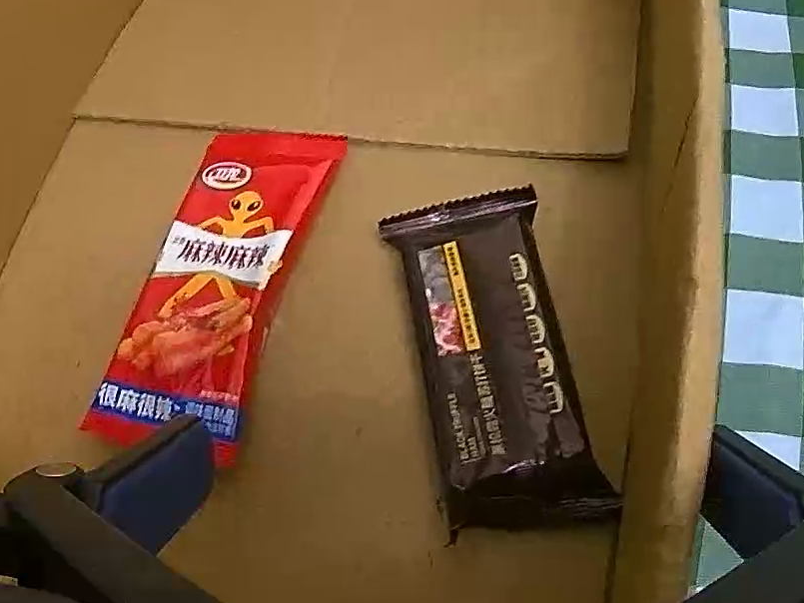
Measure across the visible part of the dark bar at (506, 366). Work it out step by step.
True span ≈ 4.5 cm
Endpoints: (423, 385), (567, 353)
Span in pixels = √((567 - 423)² + (385 - 353)²) = 148 px
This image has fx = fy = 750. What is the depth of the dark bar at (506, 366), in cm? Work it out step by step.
Distance = focal length × true span / span in pixels = 750 × 4.5 / 148 = 22.8 cm
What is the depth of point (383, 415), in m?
0.24
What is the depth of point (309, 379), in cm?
24.7
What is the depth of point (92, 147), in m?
0.32
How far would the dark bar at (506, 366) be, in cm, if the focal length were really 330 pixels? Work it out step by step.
Distance = focal length × true span / span in pixels = 330 × 4.5 / 148 = 10.0 cm
